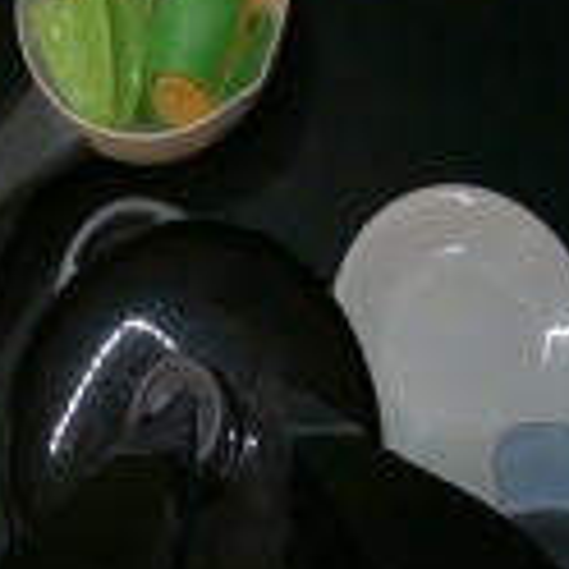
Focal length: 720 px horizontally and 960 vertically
From the white plate at (461, 309), how far is the surface at (474, 167) in millimetres? Leave out the unit.
49
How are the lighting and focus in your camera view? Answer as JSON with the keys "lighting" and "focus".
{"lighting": "dim, with bright reflections on shiny surfaces", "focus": "soft and blurry"}
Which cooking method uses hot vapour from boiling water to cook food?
Steaming
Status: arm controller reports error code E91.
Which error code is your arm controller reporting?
E91
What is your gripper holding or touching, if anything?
My gripper is at the knob of the black lid and seems to be holding or about to hold it.
Camera-wise, the white plate at (461, 309) or the surface at (57, 364), which is closer?
surface at (57, 364)
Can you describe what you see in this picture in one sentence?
On a dark surface, there is a shiny black lid with a round knob below my gripper, a white plate to the right, and a light-coloured pan holding green and orange toy-like vegetables at the top left.
Which one's further back, the surface at (442, 6) or the surface at (539, 360)?
surface at (442, 6)
